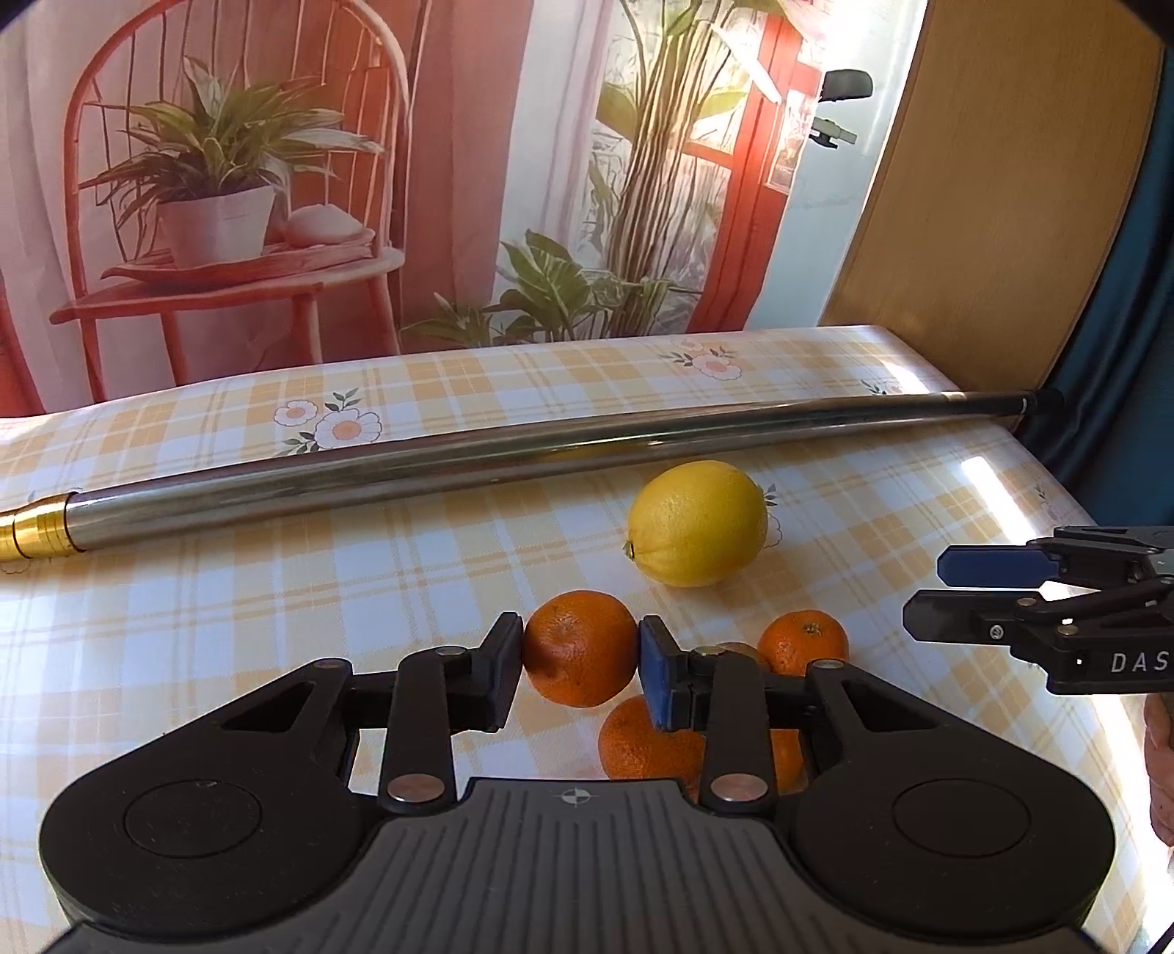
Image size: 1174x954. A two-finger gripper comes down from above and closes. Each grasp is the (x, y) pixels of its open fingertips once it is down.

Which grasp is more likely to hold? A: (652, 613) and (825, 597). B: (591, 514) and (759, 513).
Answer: B

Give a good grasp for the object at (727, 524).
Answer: [[624, 484], [770, 598]]

